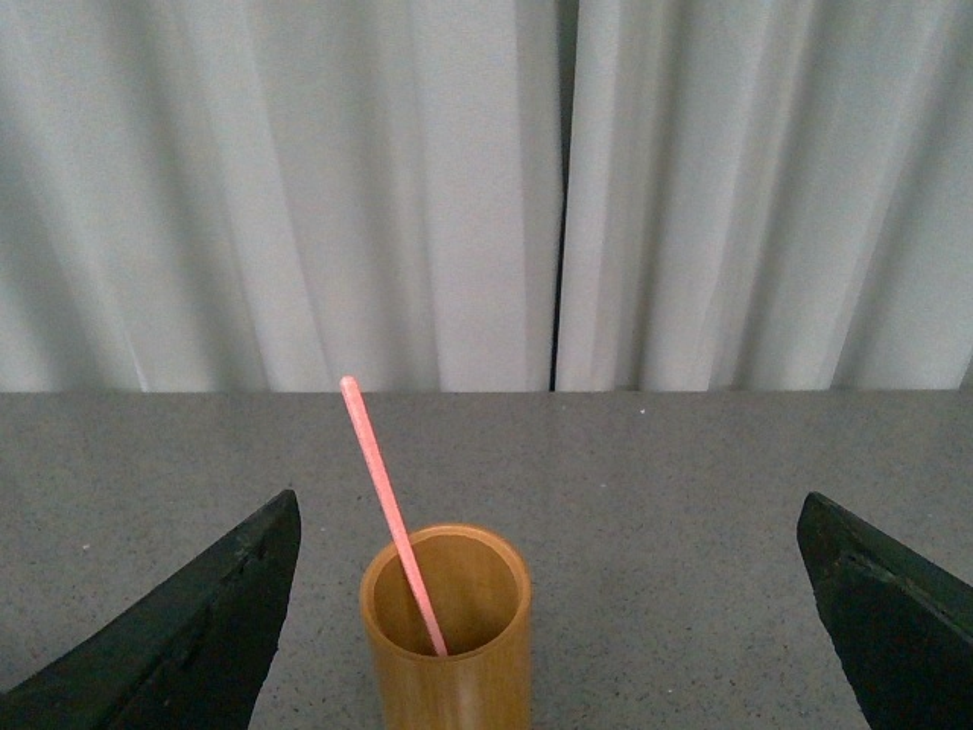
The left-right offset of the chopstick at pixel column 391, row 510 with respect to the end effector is 0.056 metres left.
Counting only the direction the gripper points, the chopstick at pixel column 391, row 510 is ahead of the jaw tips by 0.151 metres.
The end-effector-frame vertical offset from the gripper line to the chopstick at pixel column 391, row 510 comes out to 0.141 metres down.
